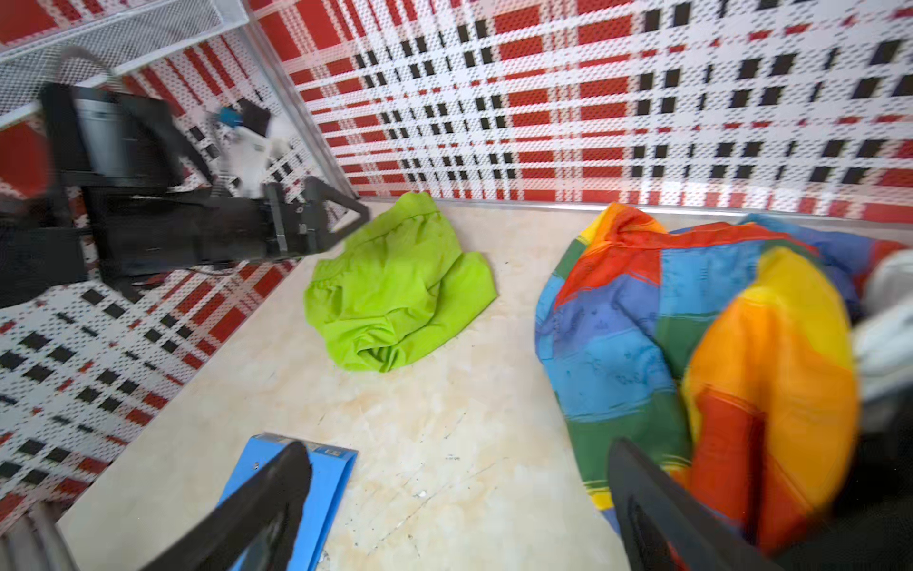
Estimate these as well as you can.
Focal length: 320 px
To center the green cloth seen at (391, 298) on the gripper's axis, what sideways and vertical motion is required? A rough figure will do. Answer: 9 centimetres left; 14 centimetres down
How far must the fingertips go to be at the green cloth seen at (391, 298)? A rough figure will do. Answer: 37 centimetres
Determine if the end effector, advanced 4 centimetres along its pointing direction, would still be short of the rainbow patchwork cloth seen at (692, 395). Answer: Yes
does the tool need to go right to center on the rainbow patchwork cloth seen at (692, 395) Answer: Yes
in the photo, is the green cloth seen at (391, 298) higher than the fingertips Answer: Yes
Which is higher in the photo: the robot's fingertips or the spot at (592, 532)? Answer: The robot's fingertips
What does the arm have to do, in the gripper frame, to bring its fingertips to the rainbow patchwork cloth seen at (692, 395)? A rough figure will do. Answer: 15 centimetres right; 7 centimetres down; 9 centimetres forward
